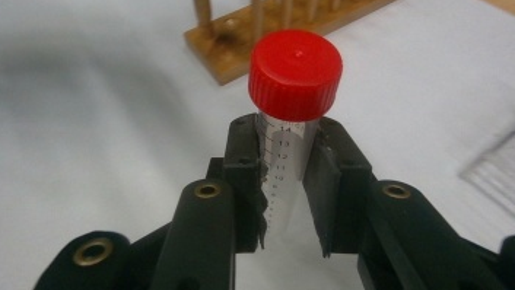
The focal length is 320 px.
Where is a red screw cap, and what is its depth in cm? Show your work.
Location: (296, 63)
Opposite edges: (290, 120), (300, 31)
Span in the image = sqrt((300 - 290)^2 + (120 - 31)^2) = 90 px
Real span ≈ 1.9 cm
Depth = focal length * real span / span in the image = 320 * 1.9 / 90 = 6.8 cm
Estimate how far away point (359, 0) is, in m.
0.32
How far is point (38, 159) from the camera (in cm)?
23.7
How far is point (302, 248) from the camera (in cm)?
19.5
